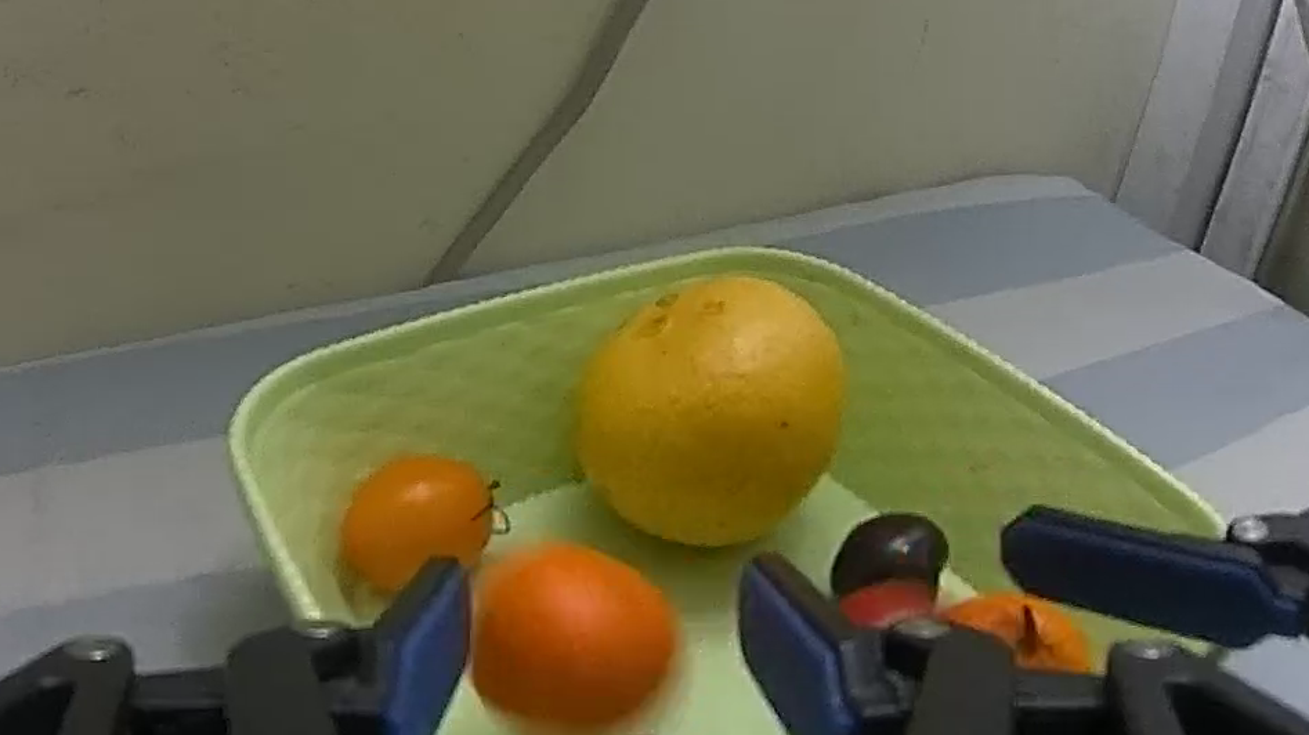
**Question:** Counting pixel columns from the left edge, does the orange at (423, 504) sit in a higher-numbered column than the large yellow fruit at (715, 398)?
**Answer:** no

**Question:** Is the strip of image to the left of the orange at (423, 504) wider than the strip to its right?
**Answer:** no

